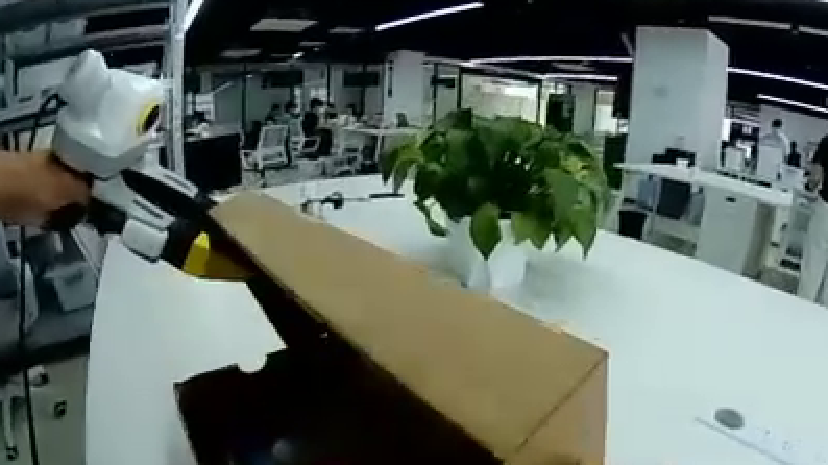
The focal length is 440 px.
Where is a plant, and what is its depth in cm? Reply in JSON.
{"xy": [482, 169], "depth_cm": 61.3}
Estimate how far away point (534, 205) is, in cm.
63.5
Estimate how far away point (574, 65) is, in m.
5.538
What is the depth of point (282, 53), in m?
5.520
